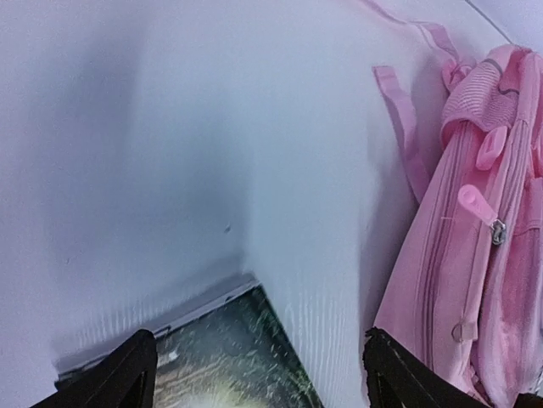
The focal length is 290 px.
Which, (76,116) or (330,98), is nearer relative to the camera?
(76,116)

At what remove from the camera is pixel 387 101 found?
0.714 ft

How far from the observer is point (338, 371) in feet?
0.652

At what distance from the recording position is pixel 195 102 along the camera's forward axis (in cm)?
16.5

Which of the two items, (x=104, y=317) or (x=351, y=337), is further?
(x=351, y=337)

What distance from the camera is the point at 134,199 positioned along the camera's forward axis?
152mm

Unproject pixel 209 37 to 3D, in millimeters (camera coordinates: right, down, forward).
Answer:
(-36, -105, 167)

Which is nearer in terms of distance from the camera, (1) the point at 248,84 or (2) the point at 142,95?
(2) the point at 142,95

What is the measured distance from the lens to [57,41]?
0.132m

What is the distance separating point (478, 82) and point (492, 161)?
0.262 feet

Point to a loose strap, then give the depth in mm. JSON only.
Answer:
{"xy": [399, 119], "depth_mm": 222}

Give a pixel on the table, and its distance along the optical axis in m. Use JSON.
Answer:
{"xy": [212, 127], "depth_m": 0.168}

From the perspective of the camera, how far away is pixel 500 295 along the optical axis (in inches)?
5.02

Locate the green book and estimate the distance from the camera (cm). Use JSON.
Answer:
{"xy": [242, 361], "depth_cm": 16.0}

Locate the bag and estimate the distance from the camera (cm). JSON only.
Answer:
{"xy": [475, 289], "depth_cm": 13.7}

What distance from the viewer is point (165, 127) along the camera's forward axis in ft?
0.520

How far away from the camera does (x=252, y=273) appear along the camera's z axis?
0.176 metres

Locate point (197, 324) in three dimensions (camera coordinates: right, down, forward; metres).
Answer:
(-0.038, 0.071, 0.151)

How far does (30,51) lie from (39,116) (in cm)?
4.8

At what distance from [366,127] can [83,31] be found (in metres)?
0.212

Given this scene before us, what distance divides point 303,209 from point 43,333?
18.8cm
